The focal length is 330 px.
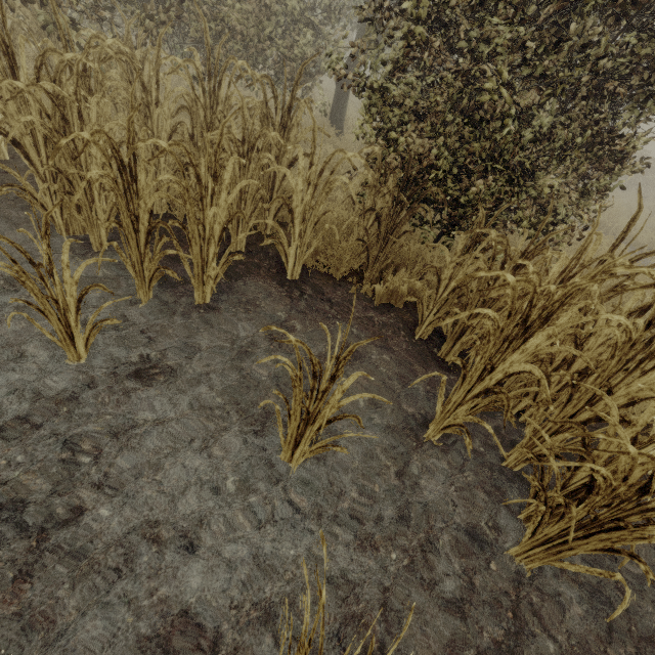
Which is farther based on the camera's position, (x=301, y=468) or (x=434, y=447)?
(x=434, y=447)

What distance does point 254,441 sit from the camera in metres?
2.34

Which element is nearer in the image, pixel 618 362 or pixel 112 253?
pixel 618 362

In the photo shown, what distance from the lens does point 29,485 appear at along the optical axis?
1.82 meters

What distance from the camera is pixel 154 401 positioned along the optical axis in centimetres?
237

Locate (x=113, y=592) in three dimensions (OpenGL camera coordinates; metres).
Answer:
(-1.05, -1.29, -1.60)

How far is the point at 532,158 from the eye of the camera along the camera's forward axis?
364cm

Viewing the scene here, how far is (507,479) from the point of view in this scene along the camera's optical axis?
2.66 m

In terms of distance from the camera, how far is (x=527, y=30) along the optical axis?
2609mm

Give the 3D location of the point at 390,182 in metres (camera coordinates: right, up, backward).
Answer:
(0.70, 1.62, -3.66)

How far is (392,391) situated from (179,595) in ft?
6.78

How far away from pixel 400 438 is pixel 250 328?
1690 mm

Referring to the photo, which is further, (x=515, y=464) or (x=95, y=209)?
(x=95, y=209)

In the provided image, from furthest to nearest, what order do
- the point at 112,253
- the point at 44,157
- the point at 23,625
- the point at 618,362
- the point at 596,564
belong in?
the point at 112,253 → the point at 44,157 → the point at 596,564 → the point at 618,362 → the point at 23,625

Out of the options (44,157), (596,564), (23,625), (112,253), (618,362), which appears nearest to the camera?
(23,625)

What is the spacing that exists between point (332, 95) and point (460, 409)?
17.1 m

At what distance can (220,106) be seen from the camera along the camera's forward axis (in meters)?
3.85

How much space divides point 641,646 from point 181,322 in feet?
12.9

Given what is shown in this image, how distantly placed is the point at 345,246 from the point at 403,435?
223 cm

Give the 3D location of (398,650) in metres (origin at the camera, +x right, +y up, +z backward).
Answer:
(0.37, -1.69, -1.71)

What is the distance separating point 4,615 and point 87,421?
968 millimetres

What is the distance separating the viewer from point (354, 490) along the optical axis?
226 centimetres

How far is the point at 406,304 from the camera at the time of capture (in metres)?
4.19
